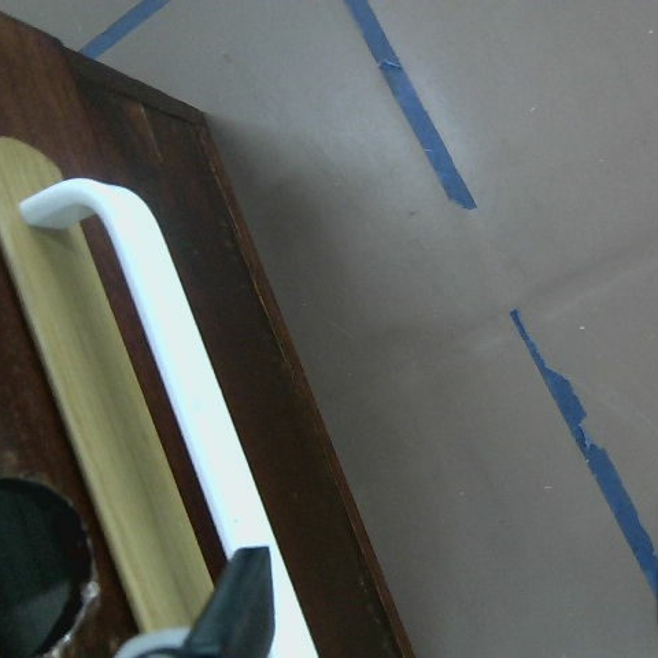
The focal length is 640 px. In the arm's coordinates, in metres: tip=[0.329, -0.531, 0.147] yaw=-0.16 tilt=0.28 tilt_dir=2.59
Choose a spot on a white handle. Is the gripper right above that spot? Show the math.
White handle: at (69, 202)
Where the gripper would land: (519, 446)
Error right in the image: about -0.101 m
Error up in the image: about 0.093 m
Image right, in the arm's axes = (cos(yaw), sin(yaw)) = (cos(-0.16), sin(-0.16)) = (0.987, -0.159)
Image up, in the arm's axes = (-sin(yaw), cos(yaw)) = (0.159, 0.987)
Move = error right * image right + error up * image up = -0.101 * (0.987, -0.159) + 0.093 * (0.159, 0.987) = (-0.085, 0.108) m
New position = tip + move = (0.329, -0.531) + (-0.085, 0.108) = (0.244, -0.423) m
Distance to move = sqrt((-0.085)^2 + 0.108^2) = 0.137 m
Lined up (within 0.02 m)? 0.137 >= 0.02, so no
